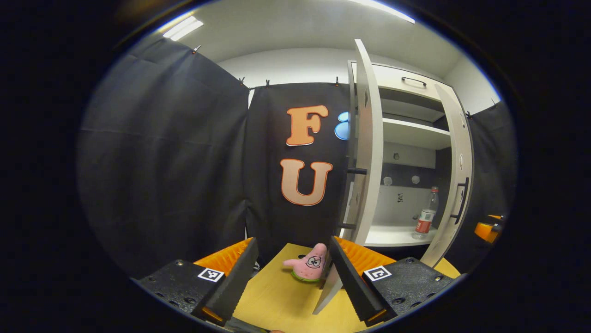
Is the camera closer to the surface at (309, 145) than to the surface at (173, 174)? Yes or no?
No

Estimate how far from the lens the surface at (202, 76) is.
513 millimetres

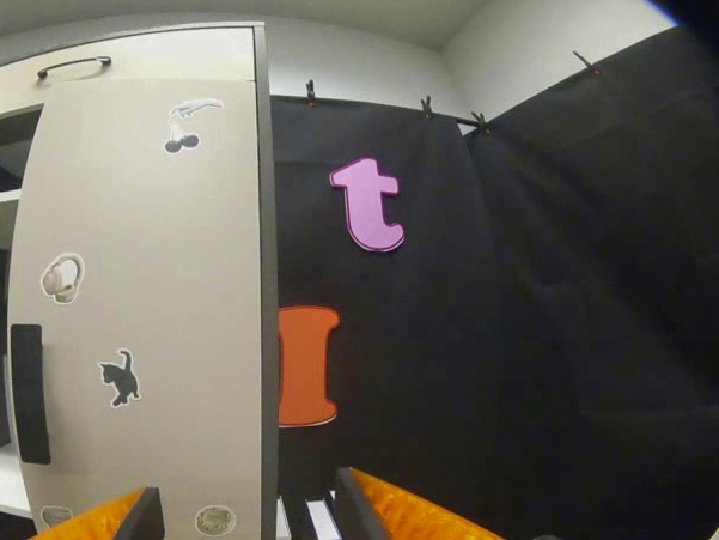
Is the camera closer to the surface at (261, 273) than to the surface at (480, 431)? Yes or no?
Yes

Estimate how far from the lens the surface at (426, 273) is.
1024 millimetres

